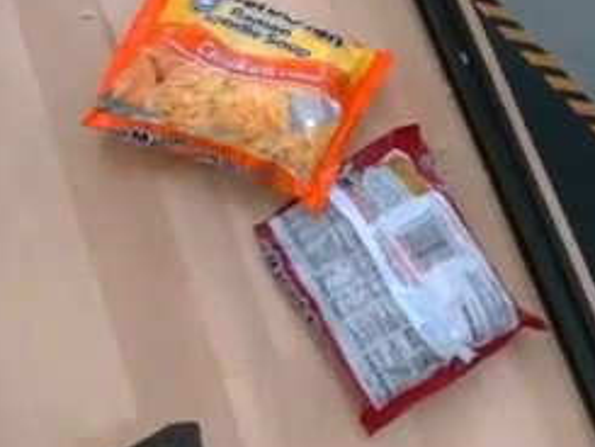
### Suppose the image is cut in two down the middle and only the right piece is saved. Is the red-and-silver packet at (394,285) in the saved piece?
Yes.

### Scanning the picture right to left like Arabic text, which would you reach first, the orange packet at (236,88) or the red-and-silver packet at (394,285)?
The red-and-silver packet.

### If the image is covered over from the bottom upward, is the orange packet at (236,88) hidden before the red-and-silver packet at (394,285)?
No.

